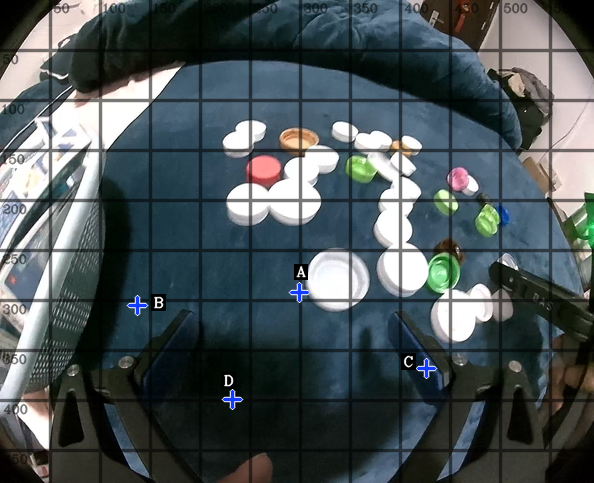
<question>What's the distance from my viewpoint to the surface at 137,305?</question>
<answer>~12 cm</answer>
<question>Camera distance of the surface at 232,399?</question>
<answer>~10 cm</answer>
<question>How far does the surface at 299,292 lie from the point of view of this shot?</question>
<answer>~14 cm</answer>
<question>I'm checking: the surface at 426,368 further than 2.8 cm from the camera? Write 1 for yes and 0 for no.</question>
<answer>1</answer>
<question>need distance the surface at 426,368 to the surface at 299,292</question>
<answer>~9 cm</answer>
